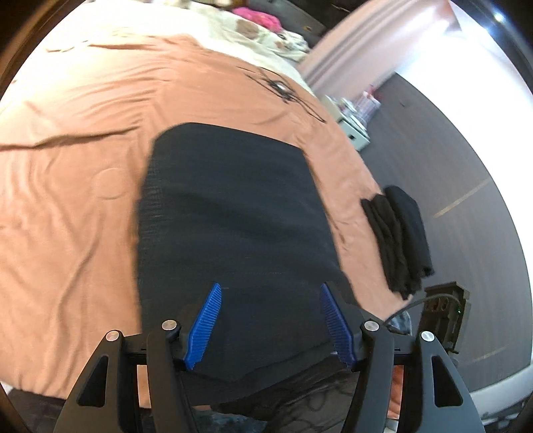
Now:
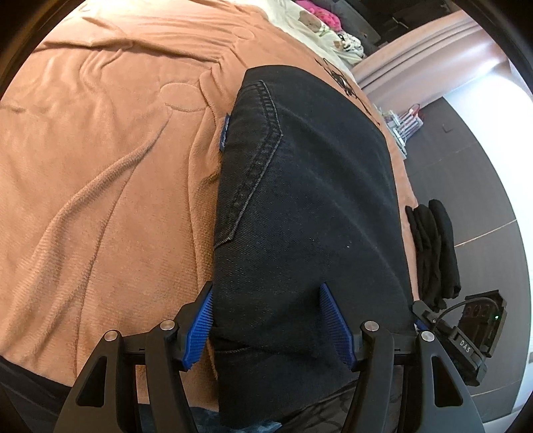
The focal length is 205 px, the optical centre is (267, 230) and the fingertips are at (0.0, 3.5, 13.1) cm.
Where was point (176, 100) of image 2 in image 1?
[106, 189]
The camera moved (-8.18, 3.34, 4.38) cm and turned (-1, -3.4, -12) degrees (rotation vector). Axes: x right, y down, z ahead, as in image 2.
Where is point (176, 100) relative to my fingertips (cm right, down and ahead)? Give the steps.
Match in image 1: (106, 189)
Lens distortion: too large to triangulate
Depth: about 14.9 cm
Right of the camera: about -8.5 cm
Down from the camera: about -12.1 cm
Offset = (right, down, depth) - fingertips = (-8.5, -12.1, 14.9) - (0.0, 3.5, 13.1) = (-8.5, -15.6, 1.8) cm
Would closing now pinch that exact spot? no
